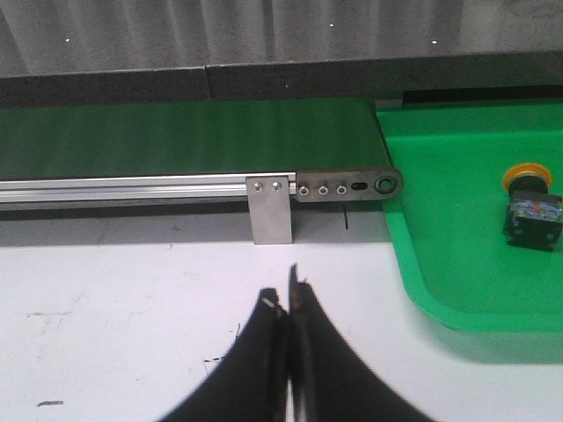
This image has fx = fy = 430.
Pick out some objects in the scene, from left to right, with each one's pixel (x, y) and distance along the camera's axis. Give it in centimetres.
- green conveyor belt: [266, 135]; 38.5 cm
- green plastic tray: [456, 264]; 33.5 cm
- black and orange object: [534, 219]; 32.9 cm

